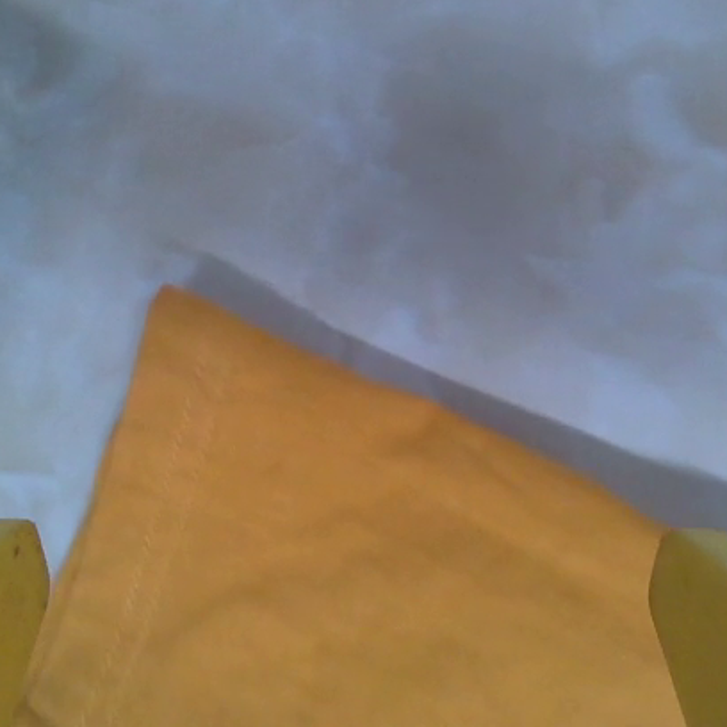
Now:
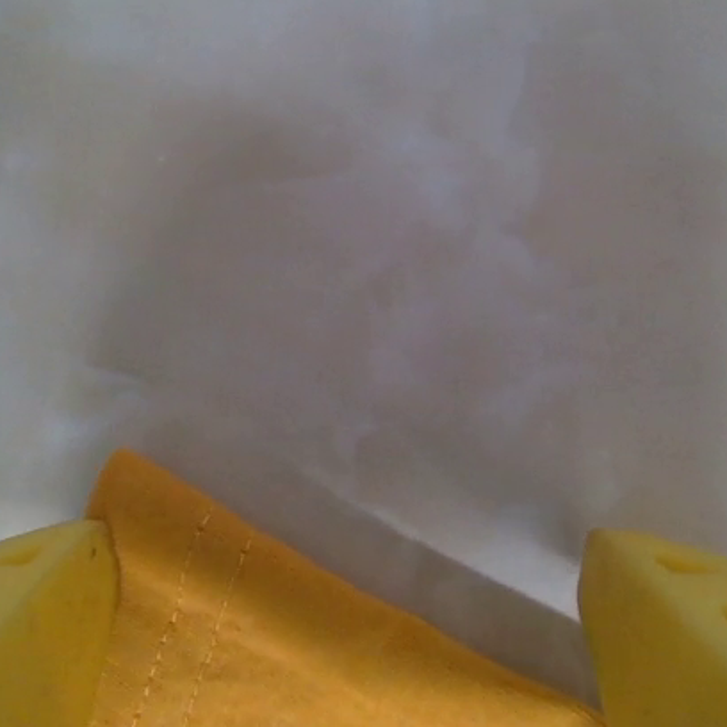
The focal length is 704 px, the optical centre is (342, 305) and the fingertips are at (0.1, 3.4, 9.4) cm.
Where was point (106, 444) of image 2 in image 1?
[163, 289]
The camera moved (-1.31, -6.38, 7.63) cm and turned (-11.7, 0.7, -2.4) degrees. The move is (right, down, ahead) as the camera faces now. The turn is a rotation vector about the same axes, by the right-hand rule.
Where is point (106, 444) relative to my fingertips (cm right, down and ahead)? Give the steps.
Same point in image 1: (163, 289)
Lens distortion: small
Corrected for the turn = (163, 289) rotated by (11.7, -0.7, 2.4) degrees = (153, 134)
Disparity in y = 134 - 444 = -310 px
Pixels from centre = 134 - 305 = -171 px
Depth = (focal length × move down - pixels from centre × move ahead) / disparity = (704 × (-6.38) - (-171) × 7.63) / (-310) = (-4491.52 - (-1304.73)) / (-310) = -3186.79 / (-310) = 10.3 cm
Right of the camera = (x - centre x) × depth / focal length = (106 - 342) × 10.3 / 704 = -3.5 cm
Down from the camera = (y - centre y) × depth / focal length = (444 - 305) × 10.3 / 704 = 2.0 cm
Offset = (right, down, depth) - fingertips = (-3.5, 2.0, 10.3) - (0.1, 3.4, 9.4) = (-3.6, -1.4, 0.9) cm
Between the fingers? maybe
